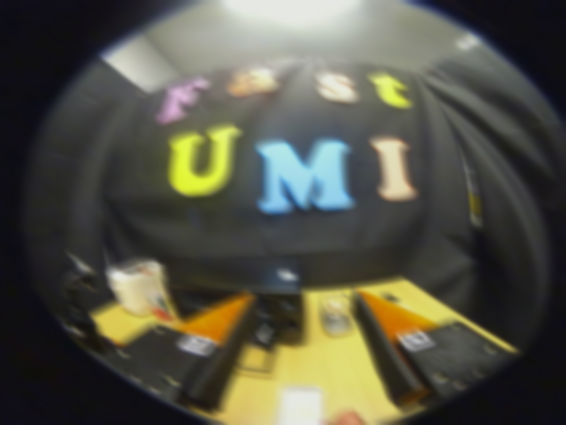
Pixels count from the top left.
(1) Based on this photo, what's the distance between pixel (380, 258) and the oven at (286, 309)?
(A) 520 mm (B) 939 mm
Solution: A
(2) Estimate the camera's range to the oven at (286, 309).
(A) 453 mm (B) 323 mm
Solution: B
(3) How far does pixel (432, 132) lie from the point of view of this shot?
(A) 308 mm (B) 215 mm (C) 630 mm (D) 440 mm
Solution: C
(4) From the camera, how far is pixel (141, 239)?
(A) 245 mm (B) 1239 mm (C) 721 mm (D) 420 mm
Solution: C
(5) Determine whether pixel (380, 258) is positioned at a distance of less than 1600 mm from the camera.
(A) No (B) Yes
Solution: B
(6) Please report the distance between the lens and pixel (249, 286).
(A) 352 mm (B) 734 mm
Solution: A
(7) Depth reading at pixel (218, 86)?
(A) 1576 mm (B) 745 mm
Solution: B
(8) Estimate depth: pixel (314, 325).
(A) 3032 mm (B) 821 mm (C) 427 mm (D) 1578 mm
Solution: C
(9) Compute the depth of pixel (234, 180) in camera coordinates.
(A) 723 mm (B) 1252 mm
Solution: A
